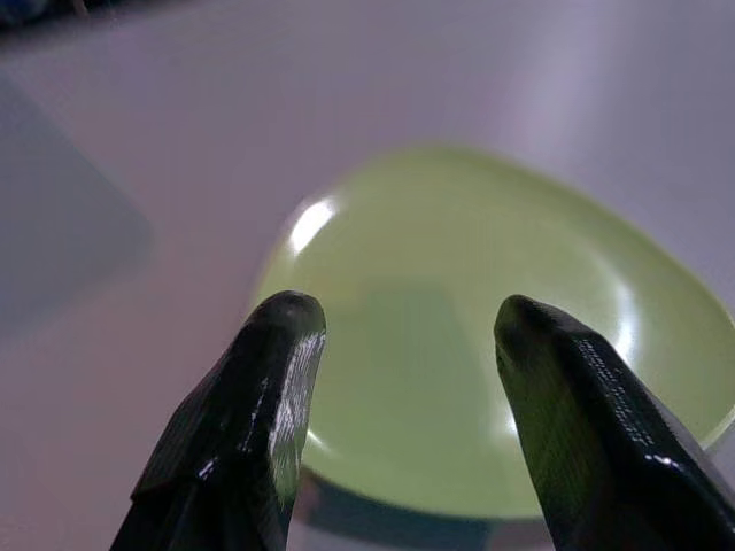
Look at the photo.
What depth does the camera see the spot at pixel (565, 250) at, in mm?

240

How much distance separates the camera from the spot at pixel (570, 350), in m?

0.074

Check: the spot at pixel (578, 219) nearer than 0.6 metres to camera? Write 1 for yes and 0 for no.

1

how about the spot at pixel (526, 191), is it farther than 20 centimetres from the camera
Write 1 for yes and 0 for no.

1

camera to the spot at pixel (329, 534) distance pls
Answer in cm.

15.0

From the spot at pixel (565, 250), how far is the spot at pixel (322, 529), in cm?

17.5

